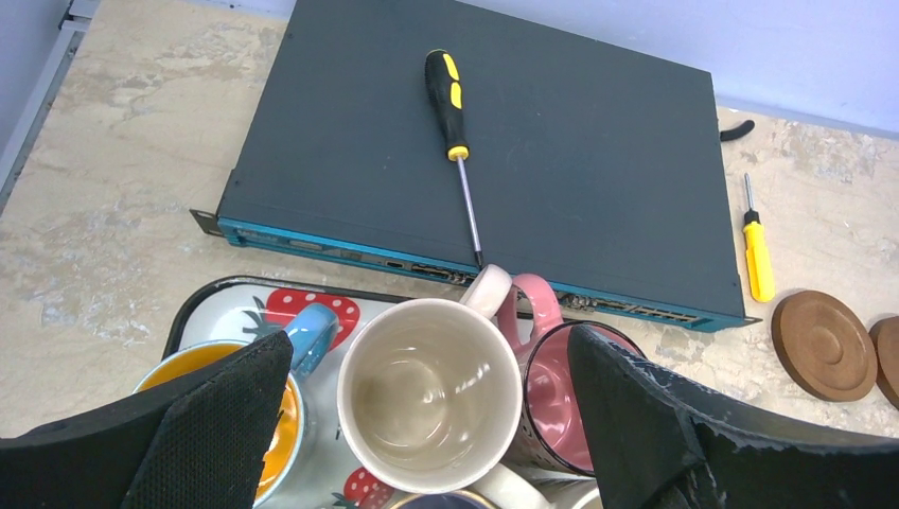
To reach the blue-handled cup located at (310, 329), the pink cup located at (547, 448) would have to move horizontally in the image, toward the left.
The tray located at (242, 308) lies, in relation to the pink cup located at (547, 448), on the left side of it in the image.
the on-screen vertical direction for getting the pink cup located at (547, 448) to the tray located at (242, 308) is up
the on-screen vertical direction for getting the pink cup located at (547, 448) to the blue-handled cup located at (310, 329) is up
